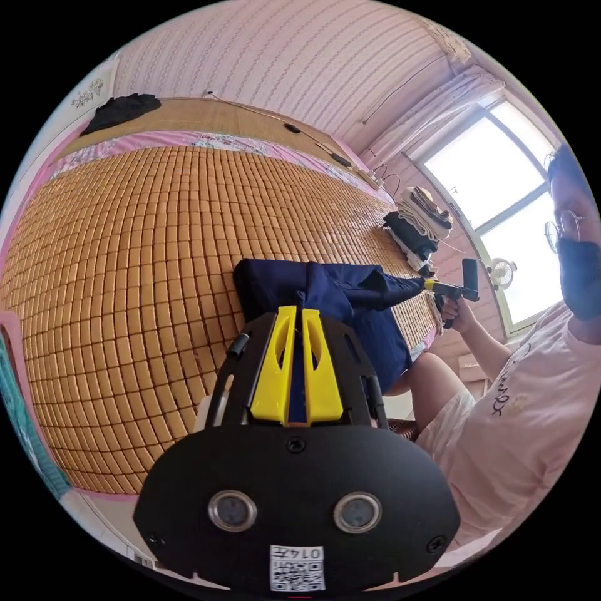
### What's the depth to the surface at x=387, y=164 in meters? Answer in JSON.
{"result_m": 1.652}

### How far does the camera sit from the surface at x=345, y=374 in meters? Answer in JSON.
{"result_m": 0.075}

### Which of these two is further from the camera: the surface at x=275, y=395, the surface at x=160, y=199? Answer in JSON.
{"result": "surface at x=160, y=199"}

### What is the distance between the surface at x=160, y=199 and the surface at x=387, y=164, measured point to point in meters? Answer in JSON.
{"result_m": 2.499}

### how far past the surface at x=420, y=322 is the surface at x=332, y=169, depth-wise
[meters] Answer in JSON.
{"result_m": 0.196}

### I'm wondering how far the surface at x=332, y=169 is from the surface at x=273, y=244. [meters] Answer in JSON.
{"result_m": 0.882}

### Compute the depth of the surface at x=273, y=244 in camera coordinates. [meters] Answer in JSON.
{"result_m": 0.431}

